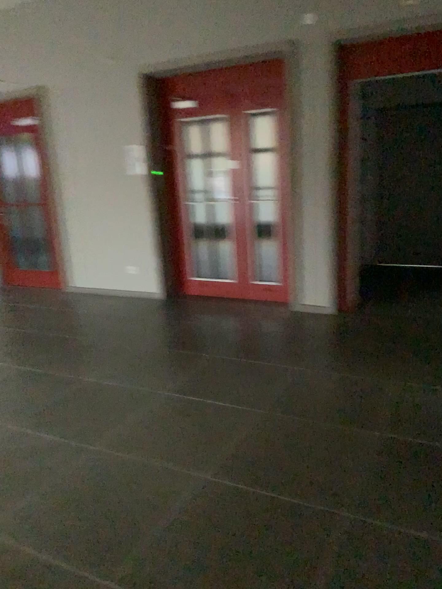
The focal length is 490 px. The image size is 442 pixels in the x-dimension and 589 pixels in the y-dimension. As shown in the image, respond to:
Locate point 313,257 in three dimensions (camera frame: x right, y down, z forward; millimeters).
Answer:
(896, -292, 4715)

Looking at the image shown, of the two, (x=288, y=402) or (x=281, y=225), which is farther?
(x=281, y=225)

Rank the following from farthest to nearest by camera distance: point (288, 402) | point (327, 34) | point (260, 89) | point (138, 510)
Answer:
point (260, 89), point (327, 34), point (288, 402), point (138, 510)

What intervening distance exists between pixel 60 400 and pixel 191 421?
3.10 ft

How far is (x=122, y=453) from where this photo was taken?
257 cm

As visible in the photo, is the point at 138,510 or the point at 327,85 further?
the point at 327,85

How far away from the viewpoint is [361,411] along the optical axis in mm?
2830

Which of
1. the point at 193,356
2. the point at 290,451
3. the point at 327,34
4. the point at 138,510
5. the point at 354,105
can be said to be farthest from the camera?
the point at 354,105

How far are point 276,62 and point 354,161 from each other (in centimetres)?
119

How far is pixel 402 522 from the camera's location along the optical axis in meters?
1.96

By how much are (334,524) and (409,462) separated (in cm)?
61

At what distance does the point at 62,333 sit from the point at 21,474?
2.17 metres

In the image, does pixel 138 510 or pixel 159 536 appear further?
pixel 138 510

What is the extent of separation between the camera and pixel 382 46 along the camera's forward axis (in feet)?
13.5

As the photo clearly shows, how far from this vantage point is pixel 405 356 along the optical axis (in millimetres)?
3602

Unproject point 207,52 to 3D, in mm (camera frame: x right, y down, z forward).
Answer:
(-124, -2271, 4727)

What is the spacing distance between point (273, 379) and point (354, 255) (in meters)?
2.01

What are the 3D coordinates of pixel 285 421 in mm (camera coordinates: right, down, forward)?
(373, 758, 2787)

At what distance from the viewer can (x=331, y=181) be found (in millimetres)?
4504

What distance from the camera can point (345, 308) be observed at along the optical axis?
475 centimetres

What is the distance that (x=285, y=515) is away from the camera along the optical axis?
6.68 feet

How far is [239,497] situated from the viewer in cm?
217

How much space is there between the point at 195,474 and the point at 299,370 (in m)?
1.33
